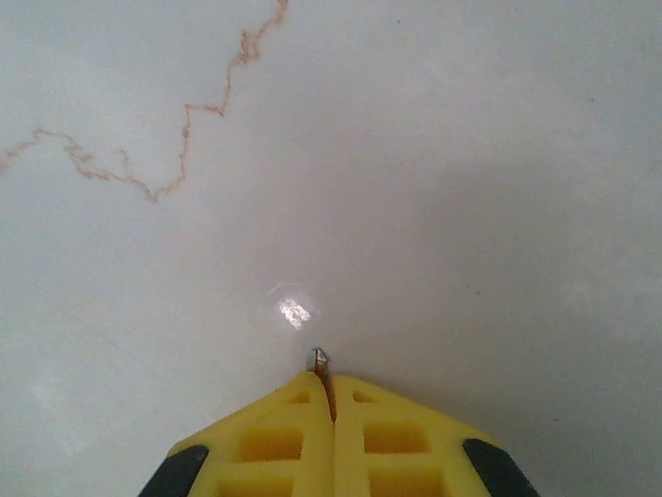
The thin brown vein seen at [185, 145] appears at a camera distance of 0.101 metres.
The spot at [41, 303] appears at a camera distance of 0.123 metres.
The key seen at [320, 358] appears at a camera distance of 0.093 metres.
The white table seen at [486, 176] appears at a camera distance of 0.079 metres.
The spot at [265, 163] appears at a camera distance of 0.094 metres.
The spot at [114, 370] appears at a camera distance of 0.115 metres.
